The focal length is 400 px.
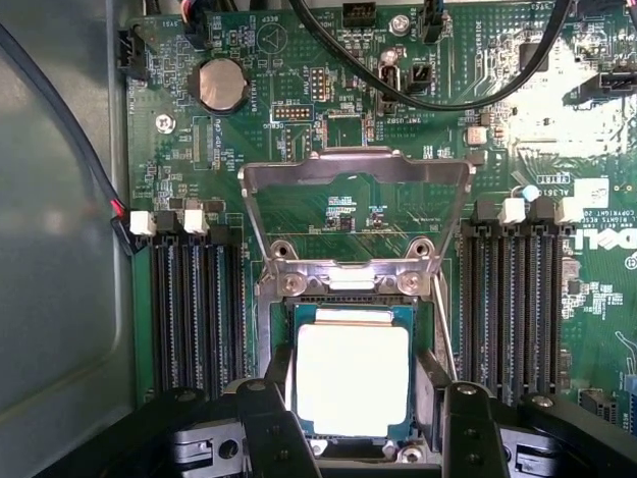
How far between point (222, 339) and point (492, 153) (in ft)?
0.433

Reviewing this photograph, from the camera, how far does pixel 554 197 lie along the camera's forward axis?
6.16 inches

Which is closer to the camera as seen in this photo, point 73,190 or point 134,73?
point 73,190

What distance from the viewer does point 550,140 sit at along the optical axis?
156mm

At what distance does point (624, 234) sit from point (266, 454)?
159mm

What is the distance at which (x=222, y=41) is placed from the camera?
162 millimetres

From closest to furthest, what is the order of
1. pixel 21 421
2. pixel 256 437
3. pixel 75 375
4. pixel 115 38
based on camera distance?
pixel 256 437 → pixel 21 421 → pixel 75 375 → pixel 115 38

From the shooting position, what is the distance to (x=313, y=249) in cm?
16.3

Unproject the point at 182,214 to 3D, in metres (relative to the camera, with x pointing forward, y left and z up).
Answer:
(0.165, 0.056, 0.010)

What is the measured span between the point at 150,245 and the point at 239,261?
0.114 feet

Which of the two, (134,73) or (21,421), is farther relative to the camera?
(134,73)

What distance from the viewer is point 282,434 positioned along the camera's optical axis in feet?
0.267

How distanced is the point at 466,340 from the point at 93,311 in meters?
0.142

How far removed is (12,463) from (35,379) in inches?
0.86

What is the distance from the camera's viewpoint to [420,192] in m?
0.159

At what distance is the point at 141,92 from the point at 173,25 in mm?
30

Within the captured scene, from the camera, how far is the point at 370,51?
159 millimetres

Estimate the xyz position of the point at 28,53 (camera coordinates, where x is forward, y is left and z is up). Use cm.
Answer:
(11.7, 8.5, 5.4)

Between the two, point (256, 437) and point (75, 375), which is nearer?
point (256, 437)

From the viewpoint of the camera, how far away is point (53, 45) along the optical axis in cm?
12.7

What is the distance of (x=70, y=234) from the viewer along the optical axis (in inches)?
5.29

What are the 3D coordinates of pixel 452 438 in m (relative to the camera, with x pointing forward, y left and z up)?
(0.080, -0.027, -0.041)

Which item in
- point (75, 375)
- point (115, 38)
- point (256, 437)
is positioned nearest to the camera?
point (256, 437)
